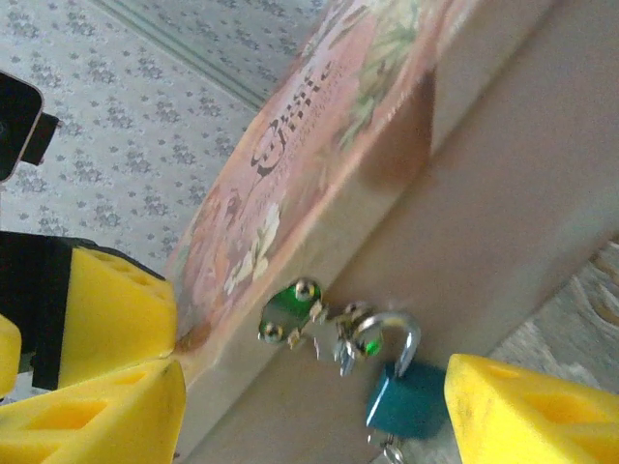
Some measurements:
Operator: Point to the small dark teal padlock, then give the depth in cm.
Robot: 406,404, 12.0 centimetres
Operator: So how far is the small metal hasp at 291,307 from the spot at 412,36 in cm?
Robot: 7.7 centimetres.
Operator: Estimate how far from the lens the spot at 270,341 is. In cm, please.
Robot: 10.3 centimetres.
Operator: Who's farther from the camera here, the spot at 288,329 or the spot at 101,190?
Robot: The spot at 101,190.
